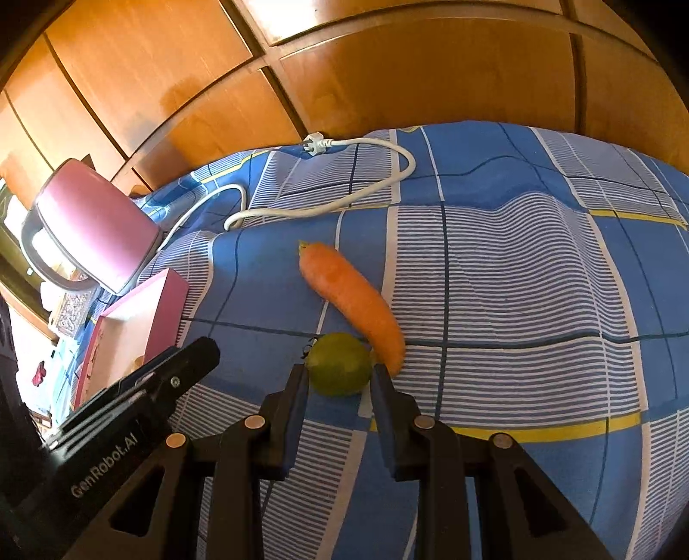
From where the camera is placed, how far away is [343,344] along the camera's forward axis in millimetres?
125

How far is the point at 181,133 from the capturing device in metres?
0.319

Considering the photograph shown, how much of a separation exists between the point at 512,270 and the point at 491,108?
0.795ft

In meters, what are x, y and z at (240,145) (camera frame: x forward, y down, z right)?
(0.338, -0.239, -0.150)

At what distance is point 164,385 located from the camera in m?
0.094

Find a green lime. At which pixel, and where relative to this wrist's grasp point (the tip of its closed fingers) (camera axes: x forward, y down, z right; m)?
(340, 364), offset (-0.009, -0.007, 0.000)

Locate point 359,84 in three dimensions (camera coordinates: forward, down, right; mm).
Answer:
(238, -260, 25)

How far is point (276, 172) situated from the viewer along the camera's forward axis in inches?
11.65

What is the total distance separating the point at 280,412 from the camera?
84mm

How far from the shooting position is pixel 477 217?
163 millimetres

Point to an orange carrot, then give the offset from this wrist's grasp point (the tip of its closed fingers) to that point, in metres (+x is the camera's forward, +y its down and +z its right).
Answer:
(353, 297), offset (0.016, -0.038, 0.007)

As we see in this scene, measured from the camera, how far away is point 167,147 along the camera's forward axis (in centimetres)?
34.2

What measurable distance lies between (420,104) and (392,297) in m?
0.258

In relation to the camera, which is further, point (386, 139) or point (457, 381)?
point (386, 139)

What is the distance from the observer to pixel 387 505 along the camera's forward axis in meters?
0.096

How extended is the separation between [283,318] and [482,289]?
0.427ft

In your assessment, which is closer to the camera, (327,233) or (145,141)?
(327,233)

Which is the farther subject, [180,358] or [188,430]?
[188,430]

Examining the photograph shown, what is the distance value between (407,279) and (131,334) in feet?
1.007
